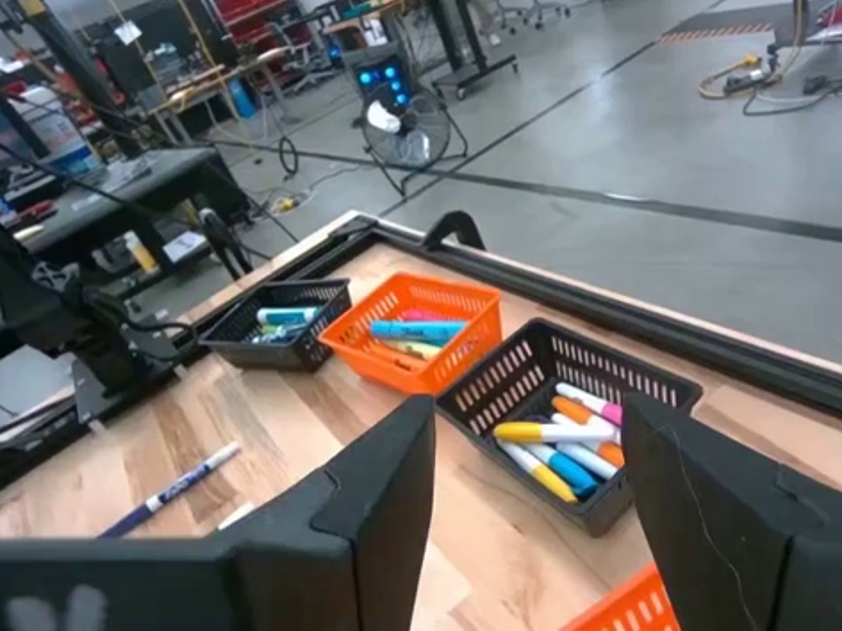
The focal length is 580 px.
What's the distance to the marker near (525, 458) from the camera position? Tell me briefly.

Estimated at 39.9 cm.

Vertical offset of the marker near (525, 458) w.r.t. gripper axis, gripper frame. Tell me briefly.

Estimate: 17.9 cm down.

